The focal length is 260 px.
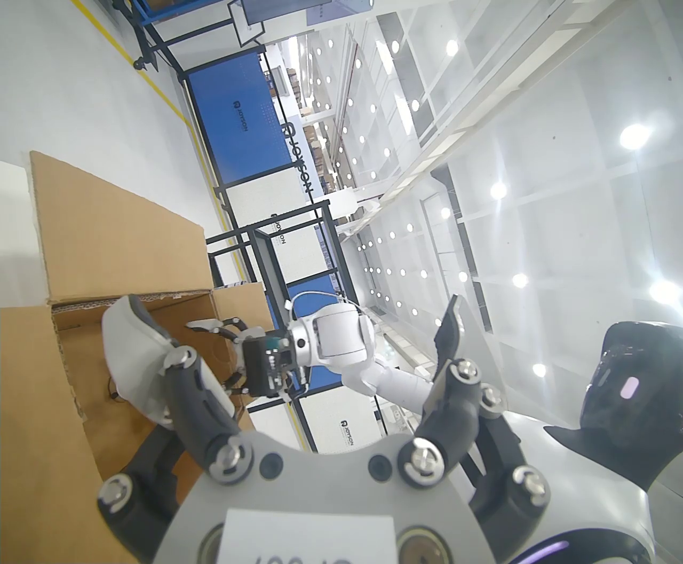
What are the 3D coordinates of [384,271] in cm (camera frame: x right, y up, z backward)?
(165.6, 44.5, -723.9)

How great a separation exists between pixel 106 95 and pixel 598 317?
6.232 metres

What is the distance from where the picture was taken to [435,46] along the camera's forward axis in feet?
13.366

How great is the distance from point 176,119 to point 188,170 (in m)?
0.609

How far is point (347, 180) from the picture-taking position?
6587 millimetres

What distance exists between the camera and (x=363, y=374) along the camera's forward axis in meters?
0.488

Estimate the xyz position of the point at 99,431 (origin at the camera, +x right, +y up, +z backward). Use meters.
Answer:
(-0.316, -0.201, -0.331)

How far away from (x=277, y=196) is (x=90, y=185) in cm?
315.5

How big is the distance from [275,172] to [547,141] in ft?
14.385

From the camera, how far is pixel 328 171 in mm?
6440

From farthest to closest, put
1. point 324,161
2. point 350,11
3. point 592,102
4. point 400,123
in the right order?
point 324,161, point 400,123, point 592,102, point 350,11

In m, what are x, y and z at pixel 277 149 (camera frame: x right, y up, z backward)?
(-0.596, 1.682, -3.089)

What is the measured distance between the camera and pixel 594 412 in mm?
390

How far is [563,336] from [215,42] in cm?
655.0

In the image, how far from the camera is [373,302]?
734.3cm

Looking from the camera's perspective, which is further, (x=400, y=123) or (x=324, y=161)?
(x=324, y=161)

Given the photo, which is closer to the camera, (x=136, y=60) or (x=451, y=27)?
(x=136, y=60)

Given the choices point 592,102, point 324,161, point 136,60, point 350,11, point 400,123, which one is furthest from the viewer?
point 324,161

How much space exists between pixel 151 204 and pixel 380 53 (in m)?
6.152

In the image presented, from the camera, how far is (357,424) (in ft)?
10.881

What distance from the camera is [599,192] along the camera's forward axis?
11.221 feet

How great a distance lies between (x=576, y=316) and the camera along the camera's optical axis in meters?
3.931

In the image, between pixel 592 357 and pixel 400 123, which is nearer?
pixel 592 357
